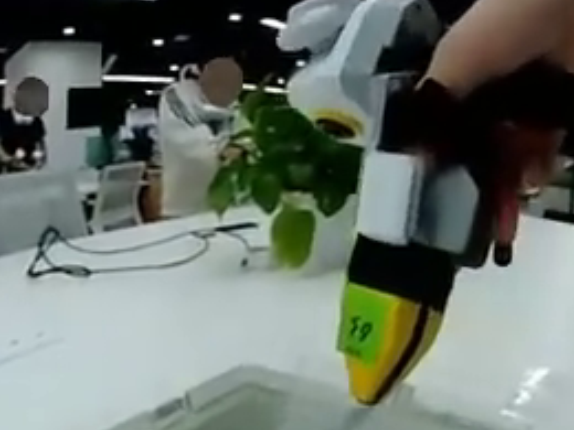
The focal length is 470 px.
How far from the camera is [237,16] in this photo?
205.10 inches

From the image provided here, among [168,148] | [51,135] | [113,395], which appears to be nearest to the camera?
[113,395]

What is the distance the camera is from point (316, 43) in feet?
0.715

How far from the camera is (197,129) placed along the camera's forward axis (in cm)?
171.8

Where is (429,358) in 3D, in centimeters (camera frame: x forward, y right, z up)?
(42.4, 13.9, -13.7)

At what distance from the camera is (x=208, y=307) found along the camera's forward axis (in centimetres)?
57.3

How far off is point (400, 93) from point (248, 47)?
558.0 centimetres

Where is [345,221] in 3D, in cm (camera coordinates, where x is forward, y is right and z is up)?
(75.0, 9.4, -1.0)

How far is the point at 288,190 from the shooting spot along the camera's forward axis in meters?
0.696

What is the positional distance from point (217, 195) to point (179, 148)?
3.475 ft

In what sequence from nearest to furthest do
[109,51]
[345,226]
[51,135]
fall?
[345,226] < [51,135] < [109,51]

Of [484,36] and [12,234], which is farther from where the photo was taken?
[12,234]

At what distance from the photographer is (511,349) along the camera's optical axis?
44.1 centimetres

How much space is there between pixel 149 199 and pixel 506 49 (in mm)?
3373

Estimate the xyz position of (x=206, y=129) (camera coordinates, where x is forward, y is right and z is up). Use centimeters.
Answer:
(172.5, -30.0, 33.2)

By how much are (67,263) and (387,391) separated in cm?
80.6

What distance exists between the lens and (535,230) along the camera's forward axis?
1325 mm

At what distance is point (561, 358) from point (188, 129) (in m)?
1.545

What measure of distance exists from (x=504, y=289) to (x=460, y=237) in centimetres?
57.9

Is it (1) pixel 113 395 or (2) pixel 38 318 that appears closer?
(1) pixel 113 395

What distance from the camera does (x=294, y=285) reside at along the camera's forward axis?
66.7 cm

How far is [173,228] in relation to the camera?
1.169 metres

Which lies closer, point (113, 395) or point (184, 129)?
point (113, 395)
